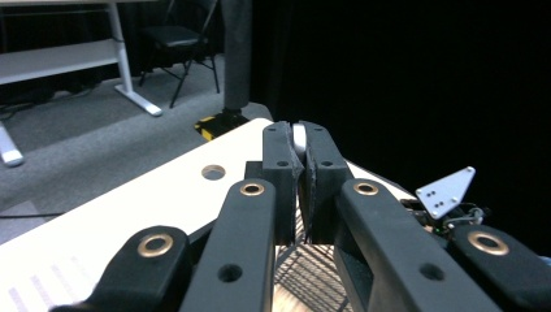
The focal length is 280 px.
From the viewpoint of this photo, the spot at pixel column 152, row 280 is 1.9 inches away.
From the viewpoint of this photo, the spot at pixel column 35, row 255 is 15.5 inches away.
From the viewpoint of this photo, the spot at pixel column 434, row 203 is 15.8 inches away.
